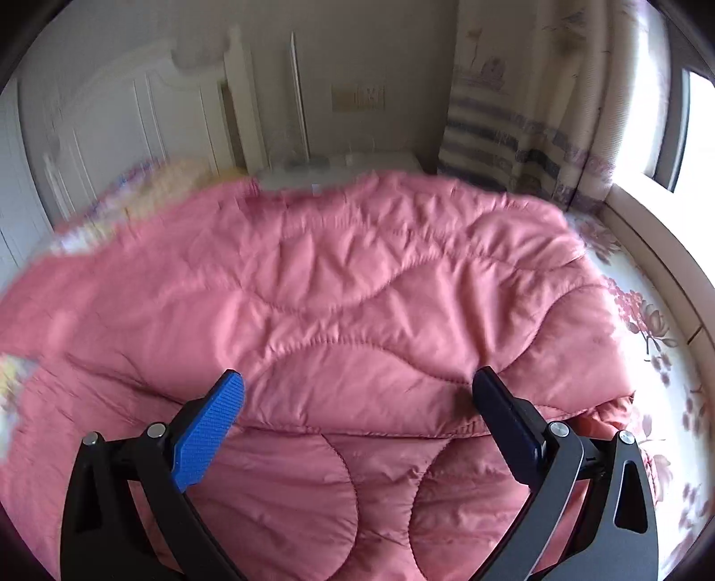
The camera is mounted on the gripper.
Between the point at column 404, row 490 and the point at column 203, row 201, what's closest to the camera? the point at column 404, row 490
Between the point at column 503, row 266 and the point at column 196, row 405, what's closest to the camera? the point at column 196, row 405
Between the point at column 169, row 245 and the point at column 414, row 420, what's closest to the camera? the point at column 414, row 420
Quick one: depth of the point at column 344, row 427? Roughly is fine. 103mm
